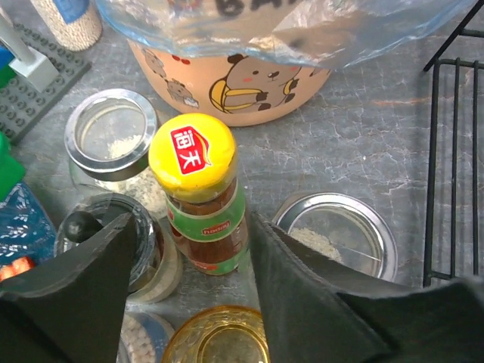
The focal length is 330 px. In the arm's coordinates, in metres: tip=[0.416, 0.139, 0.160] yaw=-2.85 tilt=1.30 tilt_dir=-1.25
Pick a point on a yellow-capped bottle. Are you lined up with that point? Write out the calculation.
Yellow-capped bottle: pixel (192, 150)
Spot straight below the gripper: (191, 219)
Error right in the image ≈ 0.005 m
Error up in the image ≈ 0.012 m
Image right, in the arm's axes = (cos(yaw), sin(yaw)) = (cos(-2.85), sin(-2.85)) = (-0.958, -0.287)
Image up, in the arm's axes = (-sin(yaw), cos(yaw)) = (0.287, -0.958)
Move = error right × image right + error up × image up = 0.005 × (-0.958, -0.287) + 0.012 × (0.287, -0.958) = (-0.001, -0.013) m
New position = tip + move = (0.416, 0.139) + (-0.001, -0.013) = (0.415, 0.126) m
Distance to move = √((-0.001)² + (-0.013)²) = 0.013 m
Lined up (within 0.02 m)? 0.013 < 0.02, so yes
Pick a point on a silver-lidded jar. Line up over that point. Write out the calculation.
Silver-lidded jar: pixel (114, 121)
Spot straight below the gripper: (191, 219)
Error right in the image ≈ -0.059 m
Error up in the image ≈ 0.089 m
Image right, in the arm's axes = (cos(yaw), sin(yaw)) = (cos(-2.85), sin(-2.85)) = (-0.958, -0.287)
Image up, in the arm's axes = (-sin(yaw), cos(yaw)) = (0.287, -0.958)
Move = error right × image right + error up × image up = -0.059 × (-0.958, -0.287) + 0.089 × (0.287, -0.958) = (0.082, -0.068) m
New position = tip + move = (0.416, 0.139) + (0.082, -0.068) = (0.498, 0.071) m
Distance to move = √(0.082² + (-0.068)²) = 0.107 m
Lined up to begin with (within 0.02 m)? 0.107 ≥ 0.02, so no
